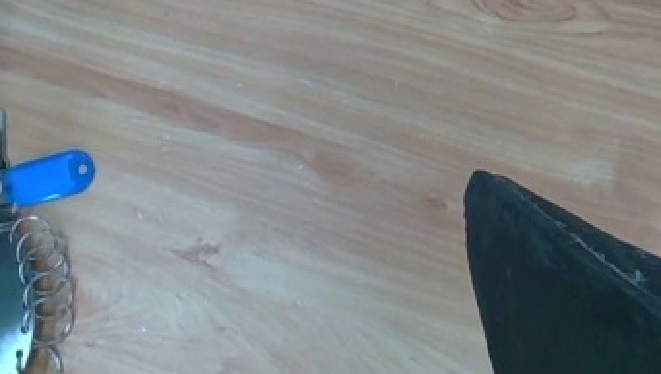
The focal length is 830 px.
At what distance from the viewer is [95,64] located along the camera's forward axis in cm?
41.7

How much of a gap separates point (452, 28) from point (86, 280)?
21.3 centimetres

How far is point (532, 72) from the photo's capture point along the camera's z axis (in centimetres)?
38.7

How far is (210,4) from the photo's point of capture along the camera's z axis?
413mm

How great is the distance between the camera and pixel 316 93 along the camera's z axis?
1.309ft

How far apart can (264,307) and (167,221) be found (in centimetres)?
6.2

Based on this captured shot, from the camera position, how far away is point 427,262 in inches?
4.81

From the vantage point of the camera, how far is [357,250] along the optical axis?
0.39 m

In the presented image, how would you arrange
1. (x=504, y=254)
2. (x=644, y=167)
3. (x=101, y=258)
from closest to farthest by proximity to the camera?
(x=504, y=254) < (x=644, y=167) < (x=101, y=258)

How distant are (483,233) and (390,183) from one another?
0.884 feet

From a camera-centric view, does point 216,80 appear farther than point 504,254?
Yes

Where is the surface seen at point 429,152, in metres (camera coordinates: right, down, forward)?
(0.044, -0.017, 0.388)

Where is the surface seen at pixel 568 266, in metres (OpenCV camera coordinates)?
(0.027, 0.009, 0.101)

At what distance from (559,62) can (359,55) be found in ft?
0.29

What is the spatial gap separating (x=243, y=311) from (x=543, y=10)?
0.20 meters

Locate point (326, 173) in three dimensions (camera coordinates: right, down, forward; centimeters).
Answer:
(-0.3, -0.7, 39.3)

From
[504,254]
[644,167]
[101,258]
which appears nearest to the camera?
[504,254]

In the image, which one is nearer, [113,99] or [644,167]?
[644,167]

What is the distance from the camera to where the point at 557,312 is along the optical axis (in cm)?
8.9

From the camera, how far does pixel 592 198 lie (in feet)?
1.24

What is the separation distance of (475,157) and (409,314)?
0.247ft

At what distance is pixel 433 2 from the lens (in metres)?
0.40

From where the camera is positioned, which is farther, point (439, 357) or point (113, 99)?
point (113, 99)
